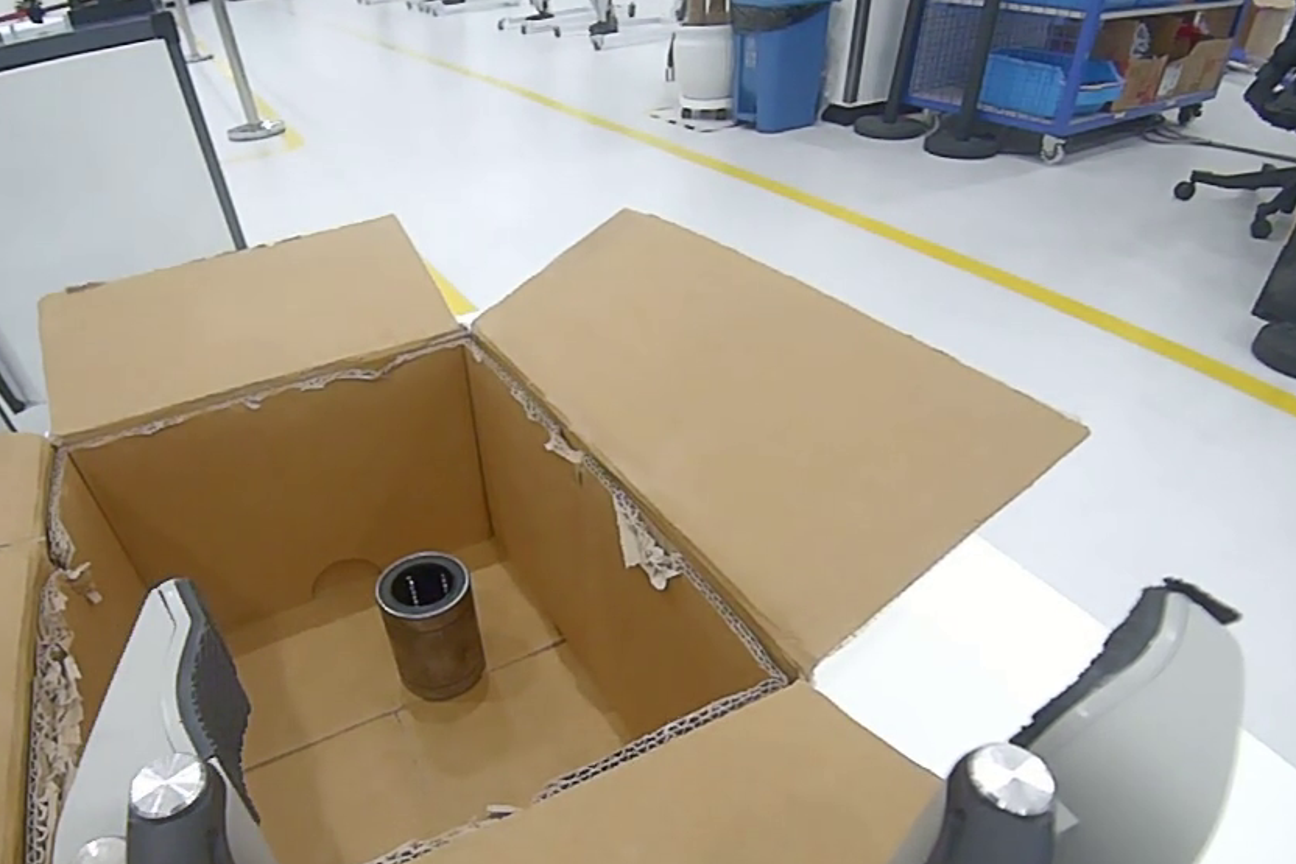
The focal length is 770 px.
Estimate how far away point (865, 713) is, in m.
0.411
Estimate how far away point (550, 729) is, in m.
0.413
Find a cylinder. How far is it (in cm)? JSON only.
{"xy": [429, 592], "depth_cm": 43.5}
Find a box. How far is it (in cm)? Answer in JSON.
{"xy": [684, 472], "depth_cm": 30.8}
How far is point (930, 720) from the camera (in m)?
0.406
